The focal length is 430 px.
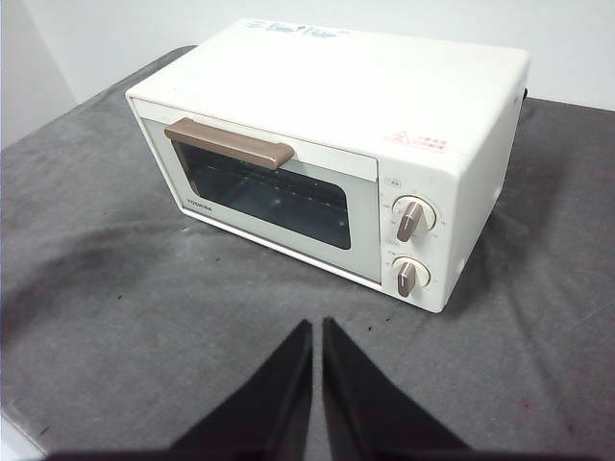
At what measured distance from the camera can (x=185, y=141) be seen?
0.432 metres

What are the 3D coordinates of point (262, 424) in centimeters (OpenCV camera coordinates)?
(-0.9, 3.3, 7.2)

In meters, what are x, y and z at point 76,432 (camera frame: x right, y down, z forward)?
(-0.229, 0.196, 0.417)

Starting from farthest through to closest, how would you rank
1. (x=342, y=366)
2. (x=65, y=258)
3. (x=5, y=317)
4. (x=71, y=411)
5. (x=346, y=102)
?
(x=65, y=258)
(x=5, y=317)
(x=71, y=411)
(x=346, y=102)
(x=342, y=366)

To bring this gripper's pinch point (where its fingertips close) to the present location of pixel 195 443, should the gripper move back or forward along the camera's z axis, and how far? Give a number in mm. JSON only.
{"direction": "back", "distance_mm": 55}

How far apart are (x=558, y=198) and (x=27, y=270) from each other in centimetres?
70.5

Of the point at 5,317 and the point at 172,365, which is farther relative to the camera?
the point at 5,317

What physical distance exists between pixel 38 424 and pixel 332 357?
45.9 centimetres

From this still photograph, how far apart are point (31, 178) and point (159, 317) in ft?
1.391

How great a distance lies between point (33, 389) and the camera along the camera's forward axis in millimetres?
454

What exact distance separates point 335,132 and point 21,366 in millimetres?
427

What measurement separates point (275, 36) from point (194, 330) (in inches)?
14.03

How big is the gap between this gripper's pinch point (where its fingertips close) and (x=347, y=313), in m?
0.362

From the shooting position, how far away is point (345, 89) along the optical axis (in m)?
0.410

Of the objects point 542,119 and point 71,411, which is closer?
point 71,411

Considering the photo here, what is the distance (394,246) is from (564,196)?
1.004ft

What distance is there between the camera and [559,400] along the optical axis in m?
0.388

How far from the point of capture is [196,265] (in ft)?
1.820

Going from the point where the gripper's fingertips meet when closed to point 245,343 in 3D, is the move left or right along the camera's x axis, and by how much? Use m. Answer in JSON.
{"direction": "left", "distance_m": 0.076}

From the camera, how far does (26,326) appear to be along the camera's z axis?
0.515 m

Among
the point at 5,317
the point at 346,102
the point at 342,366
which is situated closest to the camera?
the point at 342,366

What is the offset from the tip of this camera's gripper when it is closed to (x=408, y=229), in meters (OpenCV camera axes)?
(0.074, -0.030, 0.223)

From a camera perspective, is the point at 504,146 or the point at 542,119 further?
the point at 542,119

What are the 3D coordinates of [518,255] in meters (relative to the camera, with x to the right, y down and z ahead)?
(0.236, 0.031, 0.505)

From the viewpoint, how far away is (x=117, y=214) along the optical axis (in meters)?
0.643

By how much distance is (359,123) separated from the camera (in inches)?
14.47

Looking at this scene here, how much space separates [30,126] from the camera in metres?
1.406
